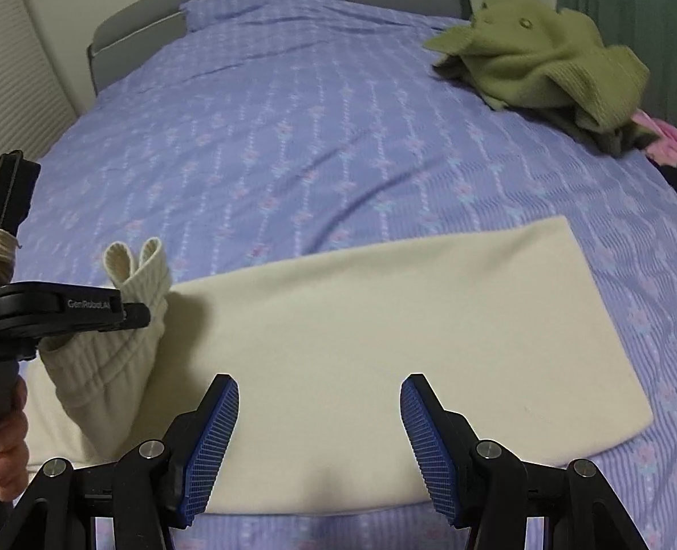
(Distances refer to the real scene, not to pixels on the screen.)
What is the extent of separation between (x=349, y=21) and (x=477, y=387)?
1143 mm

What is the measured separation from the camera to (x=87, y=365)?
16.4cm

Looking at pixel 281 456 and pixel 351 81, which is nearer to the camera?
pixel 281 456

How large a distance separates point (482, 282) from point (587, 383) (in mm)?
135

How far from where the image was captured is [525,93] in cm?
46.6

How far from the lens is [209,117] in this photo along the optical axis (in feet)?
2.055

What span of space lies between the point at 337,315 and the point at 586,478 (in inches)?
10.01

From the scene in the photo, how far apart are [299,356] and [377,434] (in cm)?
9.1

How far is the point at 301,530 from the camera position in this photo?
0.675 ft

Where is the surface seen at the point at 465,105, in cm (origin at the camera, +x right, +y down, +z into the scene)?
(22.3, -29.4, 53.3)

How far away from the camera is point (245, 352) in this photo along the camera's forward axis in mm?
292

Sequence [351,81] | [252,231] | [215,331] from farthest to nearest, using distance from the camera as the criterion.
[351,81] → [252,231] → [215,331]

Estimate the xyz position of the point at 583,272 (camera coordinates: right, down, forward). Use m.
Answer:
(0.247, -0.004, 0.290)

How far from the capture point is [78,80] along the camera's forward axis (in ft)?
4.784

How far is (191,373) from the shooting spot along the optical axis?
0.284 metres

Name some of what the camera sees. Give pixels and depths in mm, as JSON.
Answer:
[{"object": "cream pants", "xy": [371, 344], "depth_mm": 284}]

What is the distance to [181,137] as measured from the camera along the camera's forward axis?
0.592m

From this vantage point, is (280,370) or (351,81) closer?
(280,370)
